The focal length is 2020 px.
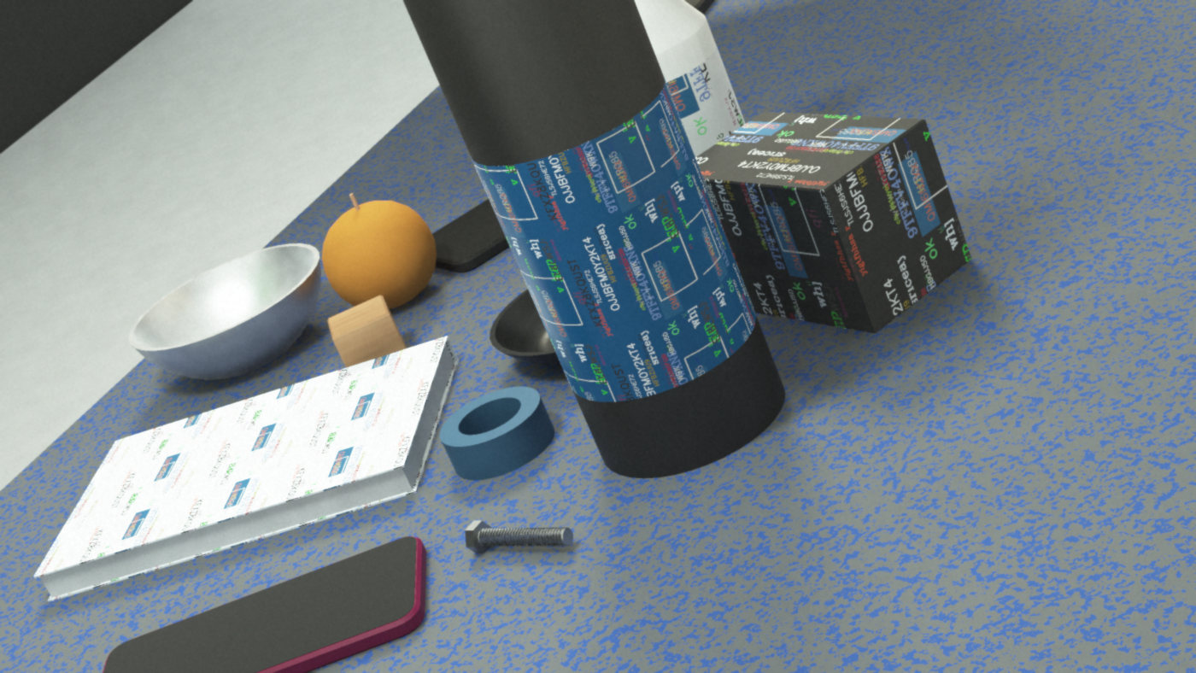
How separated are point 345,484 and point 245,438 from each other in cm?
11.3

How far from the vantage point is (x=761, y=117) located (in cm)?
100.5

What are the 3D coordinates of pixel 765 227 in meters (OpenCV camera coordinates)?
(0.078, -0.051, 0.941)

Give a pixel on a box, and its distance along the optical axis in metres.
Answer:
(835, 215), 0.896 metres

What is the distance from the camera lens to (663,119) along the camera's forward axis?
83.0 centimetres

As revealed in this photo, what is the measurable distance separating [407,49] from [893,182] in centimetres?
390.0

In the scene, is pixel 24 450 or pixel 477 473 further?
pixel 24 450

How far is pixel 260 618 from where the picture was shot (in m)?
0.881

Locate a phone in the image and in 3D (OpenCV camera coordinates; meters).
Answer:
(294, 620), at (-0.130, 0.122, 0.868)

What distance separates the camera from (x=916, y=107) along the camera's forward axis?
1.153m

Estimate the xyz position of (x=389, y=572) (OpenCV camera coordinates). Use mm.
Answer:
(-90, 102, 874)

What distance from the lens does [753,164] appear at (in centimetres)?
95.1

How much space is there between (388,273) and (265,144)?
11.069 ft

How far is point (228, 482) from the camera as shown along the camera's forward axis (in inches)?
39.58

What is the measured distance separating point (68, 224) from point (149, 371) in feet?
11.027

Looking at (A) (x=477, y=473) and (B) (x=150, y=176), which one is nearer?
(A) (x=477, y=473)

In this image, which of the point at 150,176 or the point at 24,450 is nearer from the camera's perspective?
the point at 24,450

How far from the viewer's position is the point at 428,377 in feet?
3.373

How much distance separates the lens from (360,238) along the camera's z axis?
1147mm
